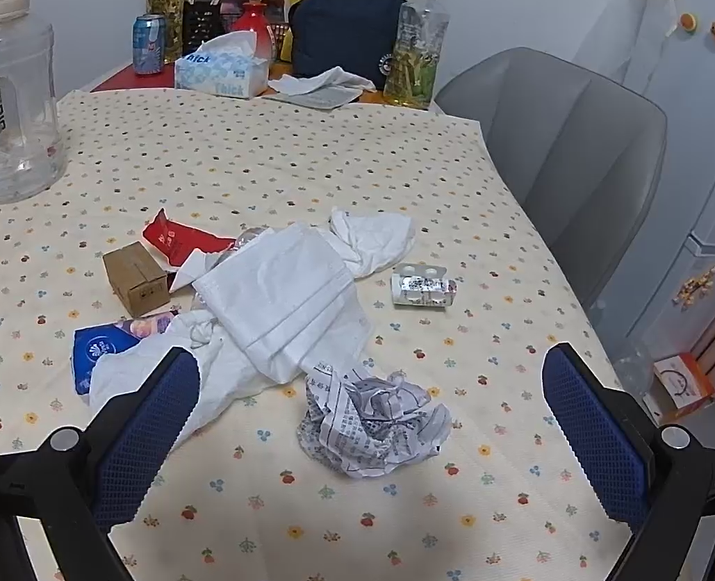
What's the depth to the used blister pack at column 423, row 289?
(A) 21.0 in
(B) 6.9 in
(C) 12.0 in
(C) 12.0 in

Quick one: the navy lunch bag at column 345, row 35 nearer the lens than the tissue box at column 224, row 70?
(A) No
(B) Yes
(A) No

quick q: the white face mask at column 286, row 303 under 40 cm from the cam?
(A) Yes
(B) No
(A) Yes

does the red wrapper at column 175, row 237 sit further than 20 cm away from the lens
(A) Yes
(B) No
(A) Yes

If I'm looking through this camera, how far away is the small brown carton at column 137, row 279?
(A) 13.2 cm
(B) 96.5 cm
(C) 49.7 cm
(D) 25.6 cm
(D) 25.6 cm

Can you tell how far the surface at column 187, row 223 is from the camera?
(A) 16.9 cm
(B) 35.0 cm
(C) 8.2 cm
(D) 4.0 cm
(B) 35.0 cm

